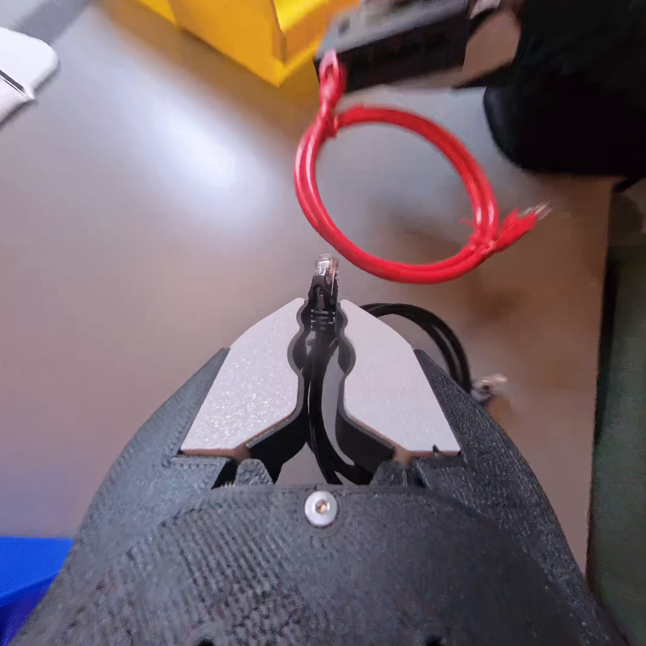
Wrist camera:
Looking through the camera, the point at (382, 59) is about six inches away.
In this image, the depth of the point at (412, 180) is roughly ten inches.
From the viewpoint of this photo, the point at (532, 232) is ten inches away.
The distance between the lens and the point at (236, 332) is eight inches.
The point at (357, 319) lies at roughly four inches from the camera.
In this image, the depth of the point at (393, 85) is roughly six inches.
